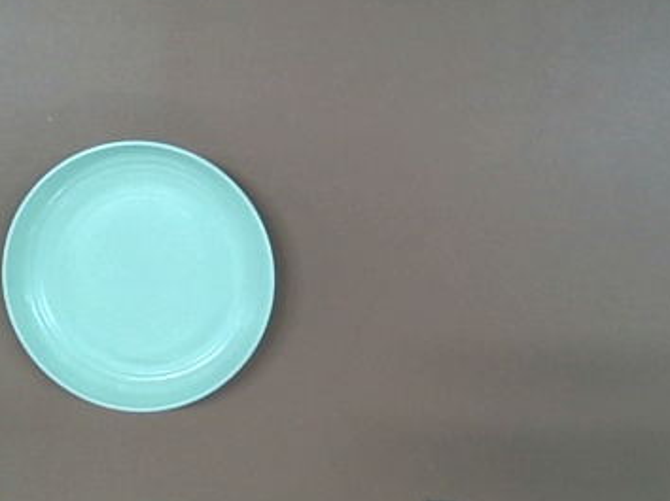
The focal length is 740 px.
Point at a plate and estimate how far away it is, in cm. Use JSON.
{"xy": [137, 269], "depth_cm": 55.1}
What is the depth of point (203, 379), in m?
0.547
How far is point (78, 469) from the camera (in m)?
0.577
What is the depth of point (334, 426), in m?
0.565
